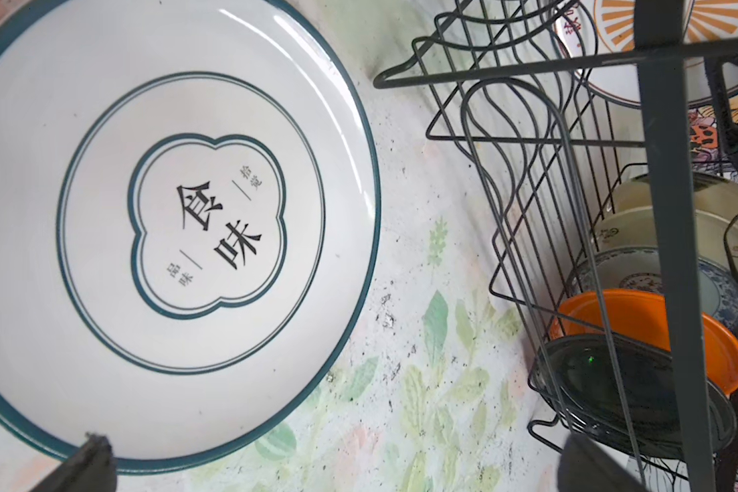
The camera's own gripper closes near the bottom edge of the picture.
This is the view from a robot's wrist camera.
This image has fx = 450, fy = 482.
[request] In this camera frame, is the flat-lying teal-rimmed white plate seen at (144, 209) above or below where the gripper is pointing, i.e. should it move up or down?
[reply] Up, in its own frame.
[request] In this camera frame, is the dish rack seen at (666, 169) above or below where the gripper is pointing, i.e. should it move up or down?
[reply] Up, in its own frame.
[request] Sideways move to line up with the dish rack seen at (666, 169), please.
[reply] 5.3 inches right.
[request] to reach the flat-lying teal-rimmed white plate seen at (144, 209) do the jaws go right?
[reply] no
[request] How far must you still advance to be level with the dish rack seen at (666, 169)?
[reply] It's 4.1 inches.
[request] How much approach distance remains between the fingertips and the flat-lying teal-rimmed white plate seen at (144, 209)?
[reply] About 3.6 inches along the axis.
